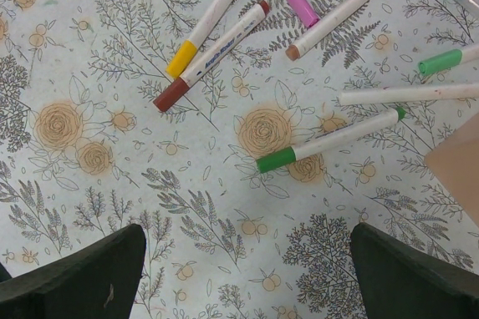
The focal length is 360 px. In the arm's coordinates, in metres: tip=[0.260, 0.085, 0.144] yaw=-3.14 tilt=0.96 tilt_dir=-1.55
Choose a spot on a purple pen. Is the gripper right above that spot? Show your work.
Purple pen: pixel (301, 5)
Going straight down, the gripper lands at: (255, 224)
Gap right in the picture ≈ 0.038 m
Gap up in the picture ≈ 0.176 m
Picture right, in the arm's axes = (cos(yaw), sin(yaw)) = (cos(-3.14), sin(-3.14)) = (-1.000, -0.002)
Picture up, in the arm's axes = (-sin(yaw), cos(yaw)) = (0.002, -1.000)
Move = gap right · picture right + gap up · picture up = 0.038 · (-1.000, -0.002) + 0.176 · (0.002, -1.000) = (-0.038, -0.176) m
Target = tip + move = (0.260, 0.085) + (-0.038, -0.176) = (0.222, -0.091) m
Length of the move = √((-0.038)² + (-0.176)²) = 0.180 m
Lined up (within 0.02 m)? 0.180 ≥ 0.02, so no
